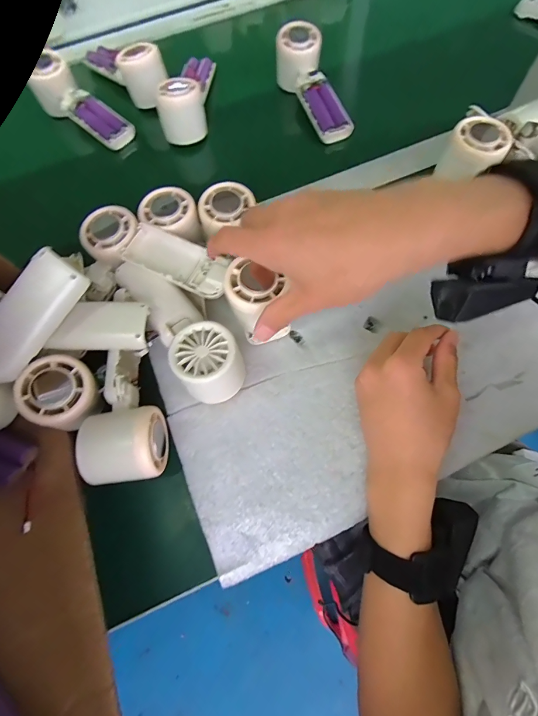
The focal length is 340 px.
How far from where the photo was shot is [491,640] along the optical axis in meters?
0.238

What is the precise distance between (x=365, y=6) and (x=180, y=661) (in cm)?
146.6

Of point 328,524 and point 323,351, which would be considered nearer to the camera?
point 328,524

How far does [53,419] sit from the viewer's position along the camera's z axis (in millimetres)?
270

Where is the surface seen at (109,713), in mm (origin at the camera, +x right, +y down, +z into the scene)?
(-110, 245, 236)

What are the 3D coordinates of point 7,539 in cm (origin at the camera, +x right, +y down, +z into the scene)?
(-20.9, 14.5, 27.4)

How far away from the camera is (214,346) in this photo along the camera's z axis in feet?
0.898

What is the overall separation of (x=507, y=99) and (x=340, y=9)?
0.340 meters

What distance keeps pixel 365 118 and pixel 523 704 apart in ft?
2.981

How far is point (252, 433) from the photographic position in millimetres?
298

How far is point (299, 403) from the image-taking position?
307 millimetres

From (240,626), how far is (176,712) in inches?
8.45

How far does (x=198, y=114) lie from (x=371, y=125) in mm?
493

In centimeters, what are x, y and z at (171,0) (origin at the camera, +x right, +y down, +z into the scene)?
(-16.9, -62.1, 59.7)

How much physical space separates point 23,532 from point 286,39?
0.612 metres

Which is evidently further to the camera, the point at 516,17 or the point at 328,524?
the point at 516,17

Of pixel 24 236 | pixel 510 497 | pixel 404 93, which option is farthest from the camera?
pixel 404 93

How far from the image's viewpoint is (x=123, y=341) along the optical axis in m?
0.286

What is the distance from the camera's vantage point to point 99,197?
538mm

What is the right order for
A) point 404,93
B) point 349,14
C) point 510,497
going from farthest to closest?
point 404,93
point 349,14
point 510,497

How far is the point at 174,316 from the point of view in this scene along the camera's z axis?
30.5 cm

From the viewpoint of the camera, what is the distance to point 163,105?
416 millimetres

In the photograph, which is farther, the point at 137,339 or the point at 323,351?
the point at 323,351
